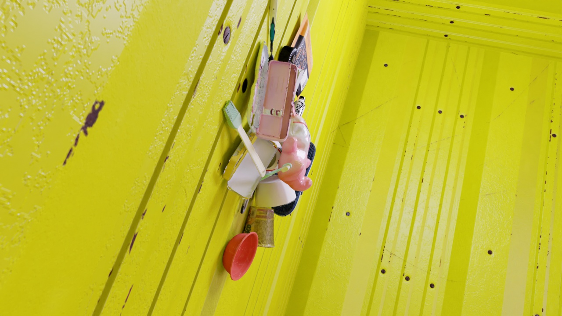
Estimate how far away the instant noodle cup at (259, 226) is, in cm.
113.6
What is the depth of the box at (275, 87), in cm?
88.7
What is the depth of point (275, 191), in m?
1.094
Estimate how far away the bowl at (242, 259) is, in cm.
102.7
